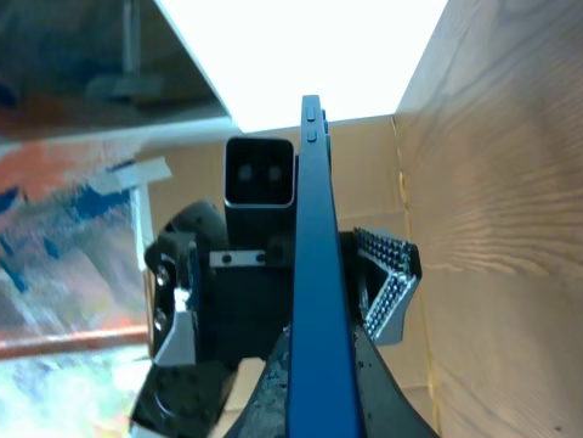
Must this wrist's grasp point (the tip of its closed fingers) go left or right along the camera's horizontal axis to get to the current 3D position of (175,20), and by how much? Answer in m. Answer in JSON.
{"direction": "left", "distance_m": 0.154}

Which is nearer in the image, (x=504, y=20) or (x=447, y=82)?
(x=504, y=20)

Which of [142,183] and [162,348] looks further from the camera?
[142,183]

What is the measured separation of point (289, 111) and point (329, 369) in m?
0.82

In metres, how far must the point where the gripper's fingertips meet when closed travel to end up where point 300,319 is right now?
0.03

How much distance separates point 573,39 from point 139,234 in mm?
847

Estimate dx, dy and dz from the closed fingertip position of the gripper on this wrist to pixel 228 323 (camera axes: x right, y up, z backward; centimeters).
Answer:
(-3.8, -2.1, -11.9)

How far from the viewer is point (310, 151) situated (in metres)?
0.13

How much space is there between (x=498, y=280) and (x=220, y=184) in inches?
24.49

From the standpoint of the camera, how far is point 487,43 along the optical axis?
0.40 m

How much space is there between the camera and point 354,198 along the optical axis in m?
0.90

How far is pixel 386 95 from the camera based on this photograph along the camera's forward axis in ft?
2.59

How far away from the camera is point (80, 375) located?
3.008 feet

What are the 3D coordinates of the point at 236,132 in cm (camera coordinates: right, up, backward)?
(-12.2, 19.5, -89.2)

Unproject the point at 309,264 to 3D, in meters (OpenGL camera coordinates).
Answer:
(0.004, -0.010, -0.086)

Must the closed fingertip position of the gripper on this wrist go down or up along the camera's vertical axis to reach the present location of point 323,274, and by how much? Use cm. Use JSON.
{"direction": "up", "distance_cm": 2.3}

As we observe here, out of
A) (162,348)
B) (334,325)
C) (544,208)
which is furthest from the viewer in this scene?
(544,208)

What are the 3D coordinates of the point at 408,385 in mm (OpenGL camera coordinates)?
(257, -362, -847)

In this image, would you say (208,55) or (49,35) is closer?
(208,55)

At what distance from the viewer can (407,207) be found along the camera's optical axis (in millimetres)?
861

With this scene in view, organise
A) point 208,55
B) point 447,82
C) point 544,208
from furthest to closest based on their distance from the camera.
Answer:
point 208,55
point 447,82
point 544,208

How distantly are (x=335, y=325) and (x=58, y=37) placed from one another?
1.05m

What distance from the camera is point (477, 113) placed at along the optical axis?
447 mm

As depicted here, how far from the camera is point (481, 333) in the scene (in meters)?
0.52

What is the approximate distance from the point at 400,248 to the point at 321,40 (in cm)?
49.4

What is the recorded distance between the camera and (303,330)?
72 mm

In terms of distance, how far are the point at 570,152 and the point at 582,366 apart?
175 millimetres
